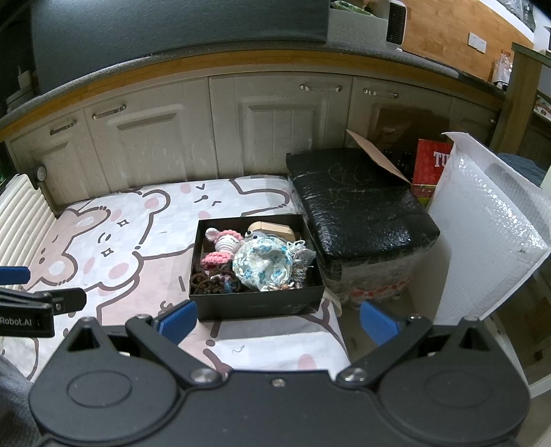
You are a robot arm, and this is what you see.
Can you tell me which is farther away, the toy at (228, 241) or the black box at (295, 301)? Between the toy at (228, 241) and the black box at (295, 301), the more distant from the lens is the toy.
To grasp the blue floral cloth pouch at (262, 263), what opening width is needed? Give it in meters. Side to side, the width of the blue floral cloth pouch at (262, 263) is about 0.091m.
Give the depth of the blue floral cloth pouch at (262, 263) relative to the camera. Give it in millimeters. Along the camera's viewing axis, the blue floral cloth pouch at (262, 263) is 394mm out.
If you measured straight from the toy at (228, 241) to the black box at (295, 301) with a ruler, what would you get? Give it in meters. The distance of the toy at (228, 241) from the black box at (295, 301) is about 0.162m.
